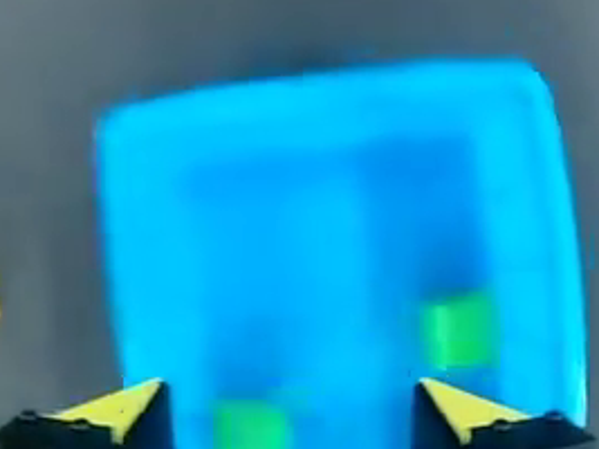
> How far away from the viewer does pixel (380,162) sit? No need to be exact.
About 23 centimeters.
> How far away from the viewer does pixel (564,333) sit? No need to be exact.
About 16 centimeters.
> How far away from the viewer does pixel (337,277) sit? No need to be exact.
About 23 centimeters.
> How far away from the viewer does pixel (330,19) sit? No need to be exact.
About 24 centimeters.
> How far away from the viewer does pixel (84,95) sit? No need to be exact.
About 24 centimeters.
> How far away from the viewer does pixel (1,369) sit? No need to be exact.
About 24 centimeters.
